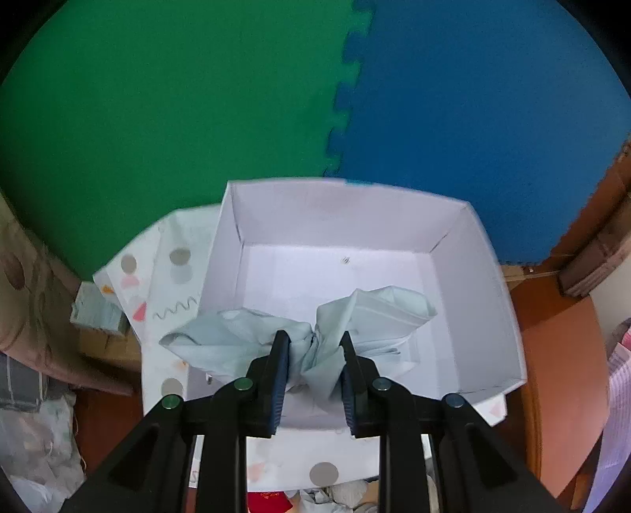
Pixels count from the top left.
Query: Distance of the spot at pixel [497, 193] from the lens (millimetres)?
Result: Its depth is about 416 millimetres.
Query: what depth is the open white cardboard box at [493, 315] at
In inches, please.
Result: Somewhere near 8.3 inches.
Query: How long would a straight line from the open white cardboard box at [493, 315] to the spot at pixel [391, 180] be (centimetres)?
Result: approx 29.0 centimetres
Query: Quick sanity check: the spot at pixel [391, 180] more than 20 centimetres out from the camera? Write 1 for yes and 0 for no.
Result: 1
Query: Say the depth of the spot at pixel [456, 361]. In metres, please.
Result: Looks like 0.257 metres.
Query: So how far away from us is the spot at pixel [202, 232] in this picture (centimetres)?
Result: About 32.8 centimetres from the camera.
